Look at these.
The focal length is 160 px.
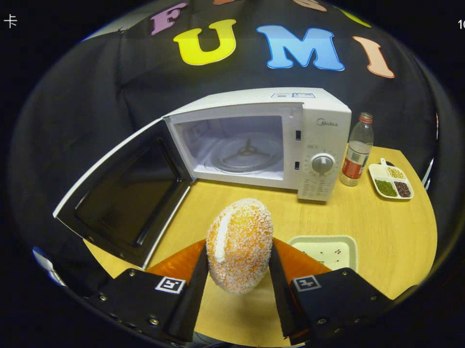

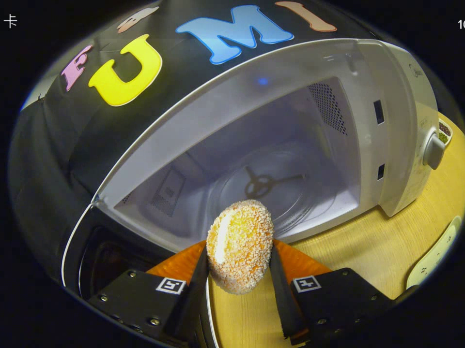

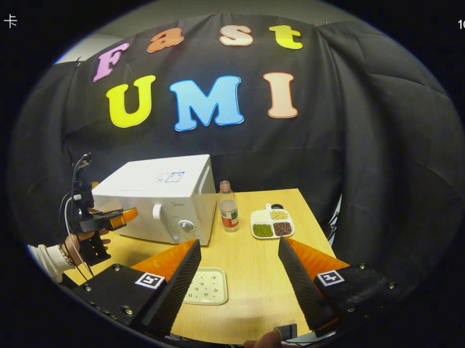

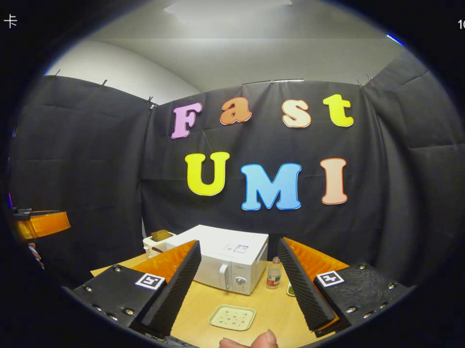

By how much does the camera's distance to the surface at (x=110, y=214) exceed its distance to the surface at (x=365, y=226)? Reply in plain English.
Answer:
It's 39.9 cm farther away.
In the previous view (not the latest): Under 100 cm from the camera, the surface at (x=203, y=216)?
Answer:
yes
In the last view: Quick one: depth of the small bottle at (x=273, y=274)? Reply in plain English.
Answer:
Estimated at 47.5 cm.
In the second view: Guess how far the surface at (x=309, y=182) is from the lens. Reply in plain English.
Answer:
The depth is 23.3 cm.
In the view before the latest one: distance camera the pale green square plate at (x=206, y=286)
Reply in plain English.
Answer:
The pale green square plate at (x=206, y=286) sits about 31.6 cm away.
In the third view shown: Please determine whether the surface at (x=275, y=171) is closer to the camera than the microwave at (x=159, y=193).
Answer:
no
